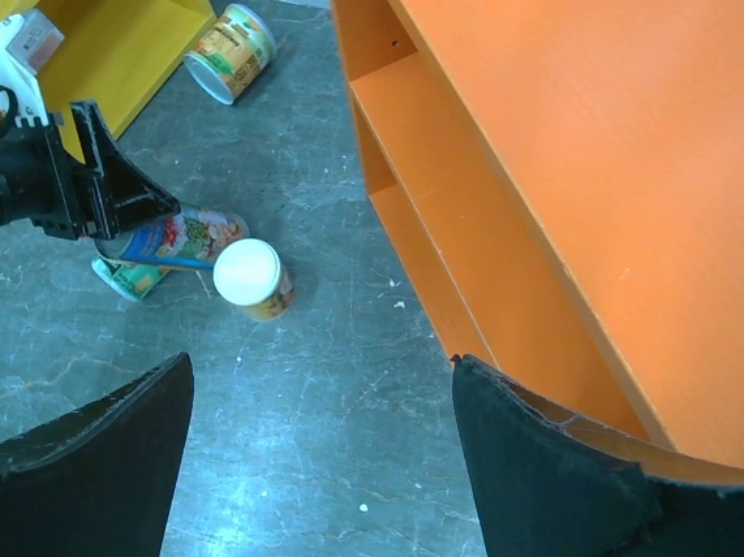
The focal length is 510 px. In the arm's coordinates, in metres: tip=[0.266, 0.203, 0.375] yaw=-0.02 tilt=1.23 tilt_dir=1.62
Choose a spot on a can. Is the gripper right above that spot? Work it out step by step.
Can: pixel (253, 280)
Spot straight below the gripper: (390, 453)
Error right in the image ≈ -0.116 m
Error up in the image ≈ 0.152 m
Image right, in the arm's axes = (cos(yaw), sin(yaw)) = (cos(-0.02), sin(-0.02)) = (1.000, -0.020)
Image up, in the arm's axes = (-sin(yaw), cos(yaw)) = (0.020, 1.000)
Move = error right × image right + error up × image up = -0.116 × (1.000, -0.020) + 0.152 × (0.020, 1.000) = (-0.113, 0.154) m
Goal = tip + move = (0.266, 0.203) + (-0.113, 0.154) = (0.153, 0.357) m
Length of the move = √((-0.113)² + 0.154²) = 0.191 m
Lined up (within 0.02 m)? 0.191 ≥ 0.02, so no
